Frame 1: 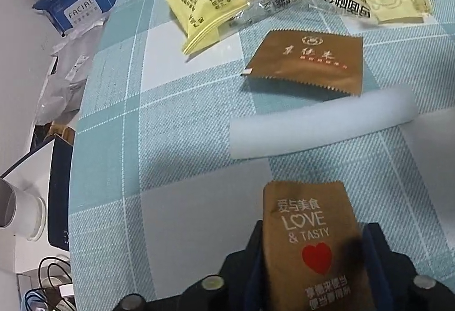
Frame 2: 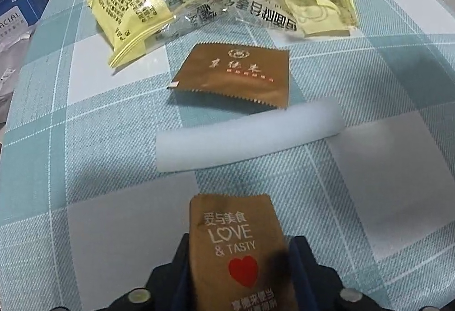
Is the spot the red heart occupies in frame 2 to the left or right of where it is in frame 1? left
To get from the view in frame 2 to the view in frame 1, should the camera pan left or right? left
